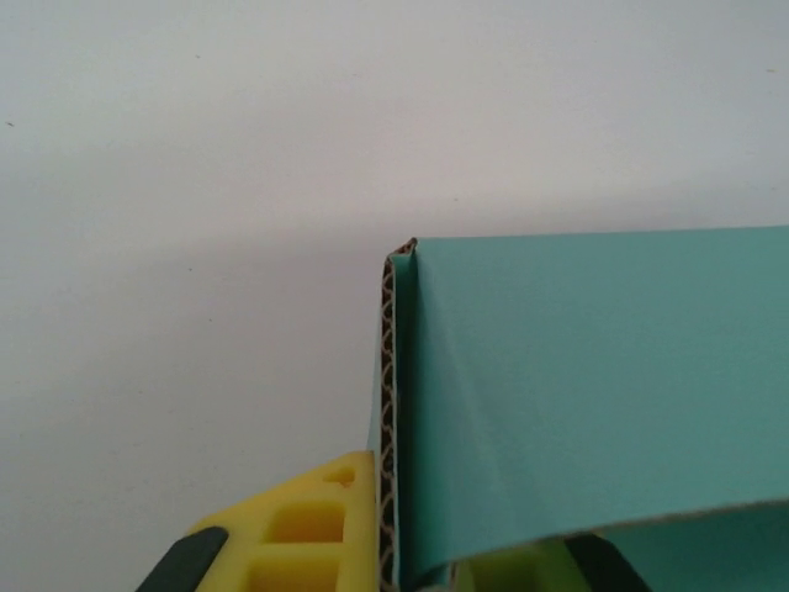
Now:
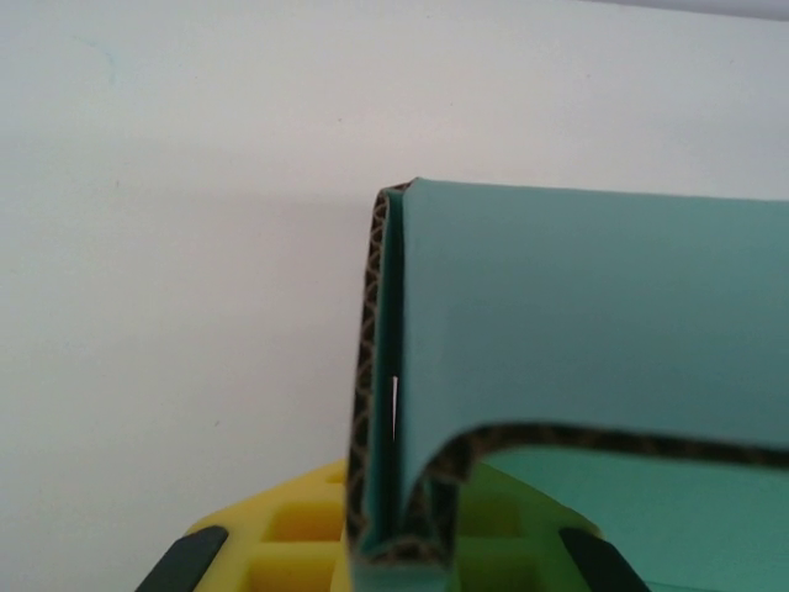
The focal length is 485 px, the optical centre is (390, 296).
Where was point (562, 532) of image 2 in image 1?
on the gripper
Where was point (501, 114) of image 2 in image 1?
[270, 62]
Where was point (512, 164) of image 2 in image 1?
[305, 131]
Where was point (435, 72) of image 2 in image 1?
[156, 22]
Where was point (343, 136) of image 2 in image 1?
[18, 158]
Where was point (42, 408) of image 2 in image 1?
out of view
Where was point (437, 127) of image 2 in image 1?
[178, 105]
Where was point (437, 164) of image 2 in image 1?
[191, 163]
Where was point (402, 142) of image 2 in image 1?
[126, 142]
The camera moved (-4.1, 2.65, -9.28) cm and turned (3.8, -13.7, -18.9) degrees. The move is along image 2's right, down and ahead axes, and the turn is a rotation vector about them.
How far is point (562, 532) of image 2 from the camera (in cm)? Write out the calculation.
Match in image 1: it moves with the camera, so can't triangulate
Depth by eye: about 6.2 cm
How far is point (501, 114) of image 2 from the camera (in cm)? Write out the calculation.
Match in image 1: (270, 62)
Lens distortion: small
Corrected for the turn = (270, 62) rotated by (-3.8, 13.7, 18.9) degrees = (461, 96)
Parallax in x = 461 - 501 = -40 px
Pixels from centre = 461 - 390 = 71 px
Depth = (focal length * move right - pixels from centre * move ahead) / parallax = (485 * (-4.1) - 71 * (-9.28)) / (-40) = (-1988.5 - (-658.88)) / (-40) = -1329.62 / (-40) = 33.2 cm
